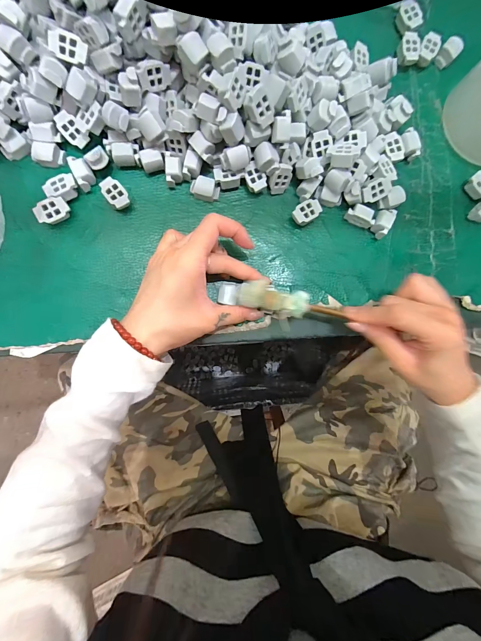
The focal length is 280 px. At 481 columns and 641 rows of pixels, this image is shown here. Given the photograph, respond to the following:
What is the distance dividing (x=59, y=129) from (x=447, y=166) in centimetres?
37.4

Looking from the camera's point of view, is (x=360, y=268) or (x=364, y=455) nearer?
(x=360, y=268)

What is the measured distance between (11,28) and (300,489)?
57.8cm

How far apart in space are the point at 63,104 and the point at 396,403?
59.2cm

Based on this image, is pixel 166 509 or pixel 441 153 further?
pixel 166 509

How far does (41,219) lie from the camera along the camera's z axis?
0.812 feet

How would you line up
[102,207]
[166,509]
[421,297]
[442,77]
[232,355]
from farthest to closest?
[232,355] > [166,509] > [442,77] > [102,207] > [421,297]

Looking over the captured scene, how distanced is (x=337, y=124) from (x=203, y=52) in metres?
0.12

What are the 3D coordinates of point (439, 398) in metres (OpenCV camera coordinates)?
(0.172, 0.067, 0.246)

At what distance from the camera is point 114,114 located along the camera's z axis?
0.23 m

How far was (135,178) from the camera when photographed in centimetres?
26.9

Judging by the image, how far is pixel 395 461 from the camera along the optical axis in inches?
18.90

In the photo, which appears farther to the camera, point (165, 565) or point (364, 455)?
point (364, 455)

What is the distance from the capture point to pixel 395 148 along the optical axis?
27.8cm

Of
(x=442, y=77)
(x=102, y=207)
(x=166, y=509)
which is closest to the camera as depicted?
(x=102, y=207)

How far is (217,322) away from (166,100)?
198 millimetres

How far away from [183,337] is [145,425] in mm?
307

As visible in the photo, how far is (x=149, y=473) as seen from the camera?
1.418ft

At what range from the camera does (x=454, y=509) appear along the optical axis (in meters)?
0.30

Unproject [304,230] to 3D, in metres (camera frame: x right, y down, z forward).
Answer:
(0.064, -0.089, 0.283)

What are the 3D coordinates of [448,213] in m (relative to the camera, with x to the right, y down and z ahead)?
(0.216, -0.111, 0.296)

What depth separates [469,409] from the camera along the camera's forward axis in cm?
25.1

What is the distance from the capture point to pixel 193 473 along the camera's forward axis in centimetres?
43.4
